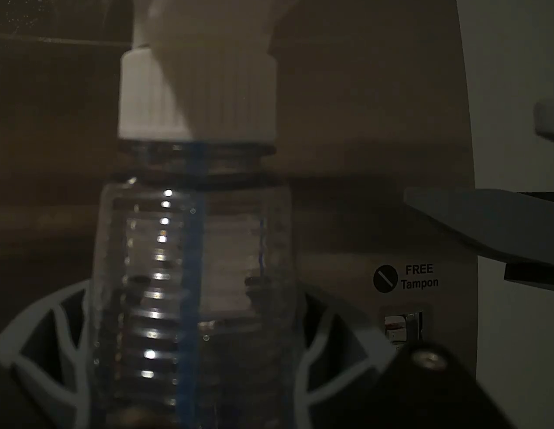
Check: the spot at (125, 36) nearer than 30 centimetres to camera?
Yes.
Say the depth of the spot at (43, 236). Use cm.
About 19.8 centimetres.
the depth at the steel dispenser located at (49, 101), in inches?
About 7.7 inches.
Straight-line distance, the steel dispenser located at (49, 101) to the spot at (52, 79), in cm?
About 1.2 centimetres.
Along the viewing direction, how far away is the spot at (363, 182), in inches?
About 10.1 inches.
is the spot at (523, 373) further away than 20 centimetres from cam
Yes.
